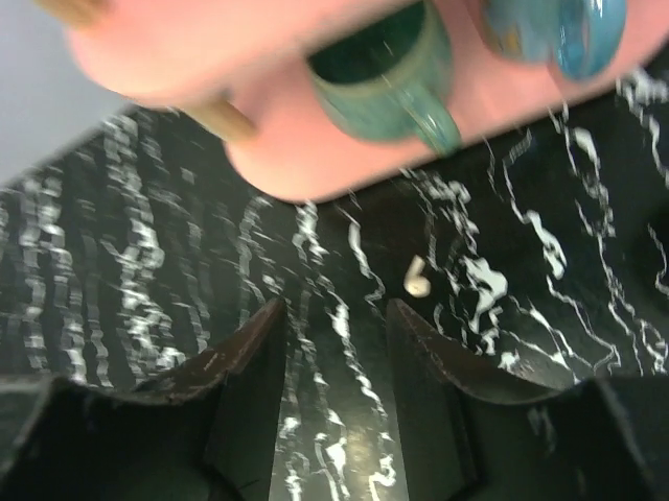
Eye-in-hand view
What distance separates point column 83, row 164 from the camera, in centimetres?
Around 52.4 cm.

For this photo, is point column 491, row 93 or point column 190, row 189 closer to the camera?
Point column 491, row 93.

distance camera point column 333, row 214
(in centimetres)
Around 38.2 cm.

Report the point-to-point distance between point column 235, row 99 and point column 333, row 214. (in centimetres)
Around 15.4 cm.

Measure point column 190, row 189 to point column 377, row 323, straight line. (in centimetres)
Around 25.7 cm.

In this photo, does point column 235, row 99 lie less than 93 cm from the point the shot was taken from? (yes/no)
Yes.

